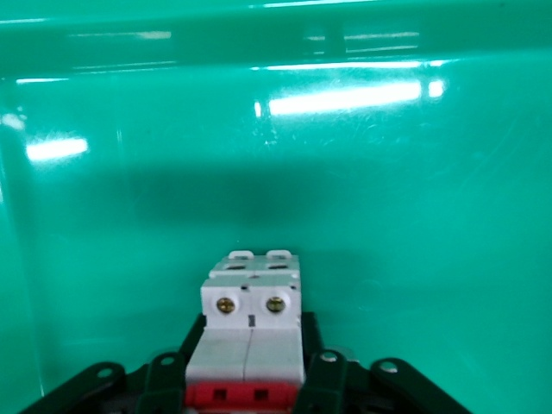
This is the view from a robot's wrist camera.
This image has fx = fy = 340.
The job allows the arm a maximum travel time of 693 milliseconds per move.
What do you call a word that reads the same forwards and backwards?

A palindrome

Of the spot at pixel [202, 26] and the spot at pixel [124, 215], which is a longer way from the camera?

Probably the spot at pixel [124, 215].

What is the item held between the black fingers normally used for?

It is normally used to cut off the electricity when a circuit is overloaded or shorts out.

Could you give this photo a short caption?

Gripper holding a part over green

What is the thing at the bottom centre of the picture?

It looks like a white two-pole circuit breaker with a red part at its lower end.

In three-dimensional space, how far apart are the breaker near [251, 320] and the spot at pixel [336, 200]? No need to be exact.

My estimate is 7 cm.

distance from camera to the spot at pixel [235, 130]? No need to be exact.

The depth is 15 cm.

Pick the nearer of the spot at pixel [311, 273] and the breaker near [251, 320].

The breaker near [251, 320] is in front.

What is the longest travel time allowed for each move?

Each move may take at most 693 milliseconds.

